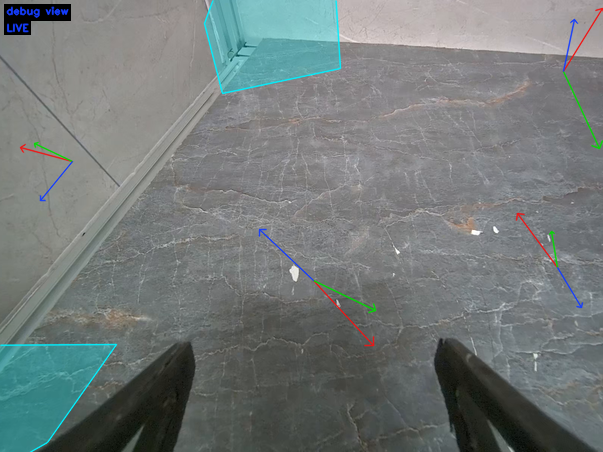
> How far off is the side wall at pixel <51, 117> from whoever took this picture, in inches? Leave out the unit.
9.1
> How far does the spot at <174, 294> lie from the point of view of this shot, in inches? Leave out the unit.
6.8
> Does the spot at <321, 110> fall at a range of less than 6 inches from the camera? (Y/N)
N.
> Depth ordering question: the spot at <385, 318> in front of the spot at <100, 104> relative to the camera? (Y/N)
Y.
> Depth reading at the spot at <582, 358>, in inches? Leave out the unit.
5.0
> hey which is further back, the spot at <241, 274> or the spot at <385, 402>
spot at <241, 274>
